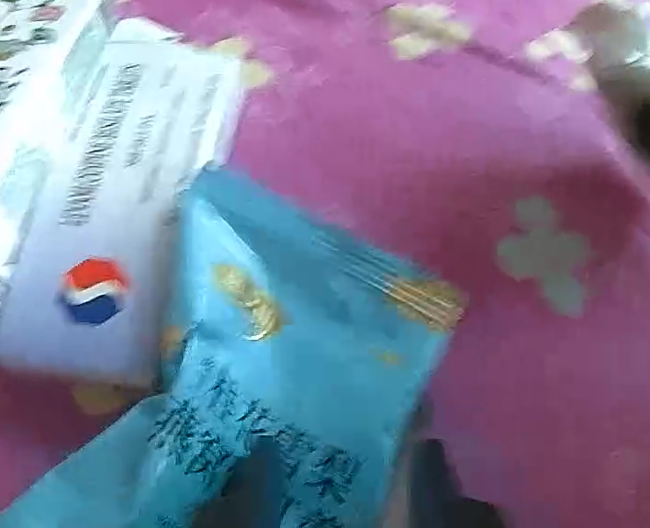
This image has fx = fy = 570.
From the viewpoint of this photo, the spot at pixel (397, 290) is 139 mm away.
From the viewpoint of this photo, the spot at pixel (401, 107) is 199 mm away.
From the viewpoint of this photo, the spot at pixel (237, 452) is 114 mm away.
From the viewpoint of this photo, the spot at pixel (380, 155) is 186 mm away.
